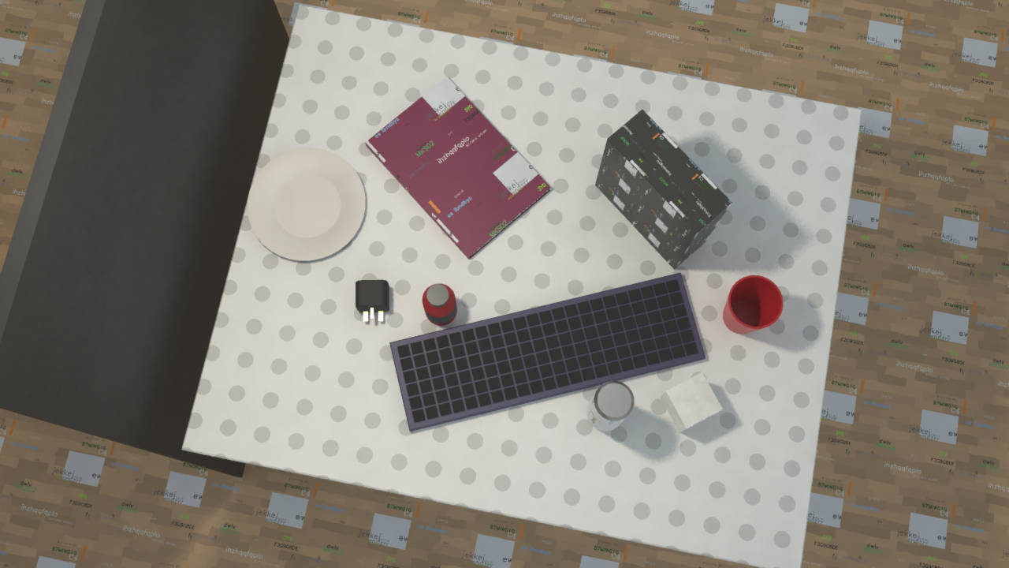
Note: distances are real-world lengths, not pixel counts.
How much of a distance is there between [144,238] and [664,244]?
27.86 inches

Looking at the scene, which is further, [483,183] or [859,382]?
[859,382]

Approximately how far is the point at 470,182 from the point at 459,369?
28.0cm

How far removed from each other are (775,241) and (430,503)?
886 mm

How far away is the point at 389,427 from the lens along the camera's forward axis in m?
1.60

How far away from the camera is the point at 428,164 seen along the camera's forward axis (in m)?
1.67

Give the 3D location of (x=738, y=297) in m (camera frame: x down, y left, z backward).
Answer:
(0.020, -0.338, -1.627)

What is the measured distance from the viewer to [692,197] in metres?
1.47

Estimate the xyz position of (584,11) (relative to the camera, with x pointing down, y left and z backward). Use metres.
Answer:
(-0.583, -0.171, -2.411)

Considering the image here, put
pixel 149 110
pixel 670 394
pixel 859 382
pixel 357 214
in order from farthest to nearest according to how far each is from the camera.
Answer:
pixel 859 382 → pixel 357 214 → pixel 670 394 → pixel 149 110

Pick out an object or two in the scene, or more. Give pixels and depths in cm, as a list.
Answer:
- box [660,189]: 147.5 cm
- plate [306,203]: 166.8 cm

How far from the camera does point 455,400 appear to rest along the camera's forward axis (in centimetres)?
159.2

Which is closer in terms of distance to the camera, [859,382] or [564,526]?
[564,526]

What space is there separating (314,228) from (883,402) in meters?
1.21

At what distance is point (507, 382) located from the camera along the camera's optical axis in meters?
1.59

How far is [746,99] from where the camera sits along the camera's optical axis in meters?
1.72

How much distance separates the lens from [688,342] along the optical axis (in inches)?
63.49

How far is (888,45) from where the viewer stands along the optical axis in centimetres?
239.6
